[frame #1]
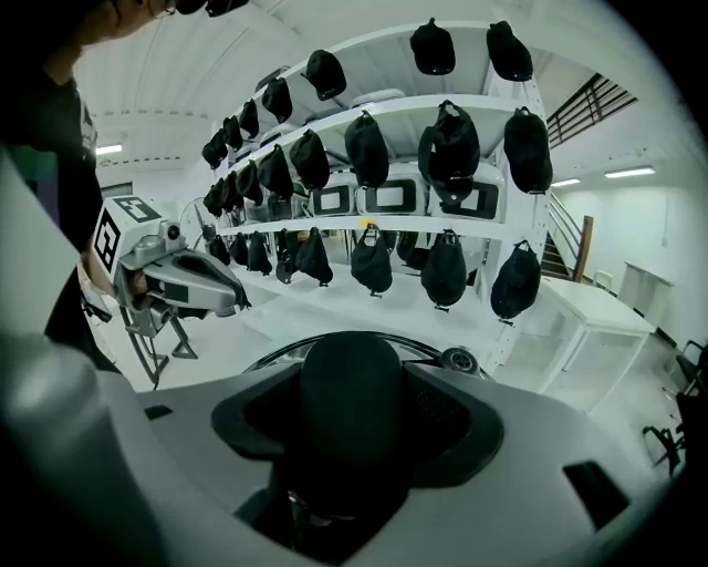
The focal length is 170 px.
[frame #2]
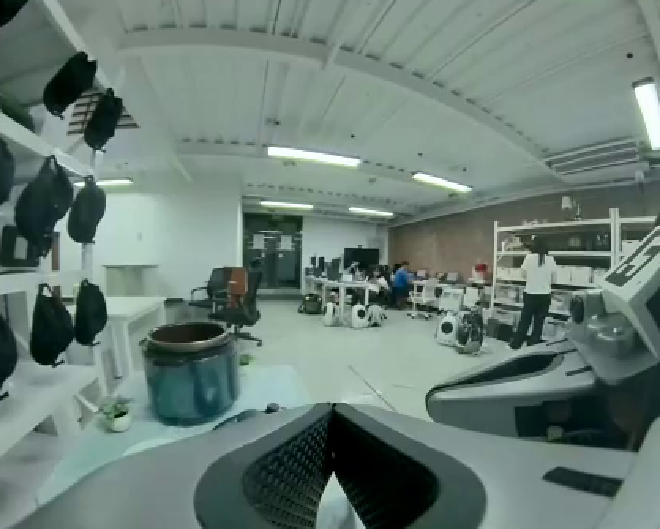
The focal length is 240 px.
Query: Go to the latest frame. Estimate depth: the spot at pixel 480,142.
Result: around 2.898 metres
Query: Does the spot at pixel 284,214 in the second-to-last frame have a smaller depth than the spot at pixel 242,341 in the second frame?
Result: yes
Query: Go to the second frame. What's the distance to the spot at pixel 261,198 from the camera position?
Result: around 5.250 metres
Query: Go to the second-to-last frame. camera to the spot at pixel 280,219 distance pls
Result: around 0.998 metres
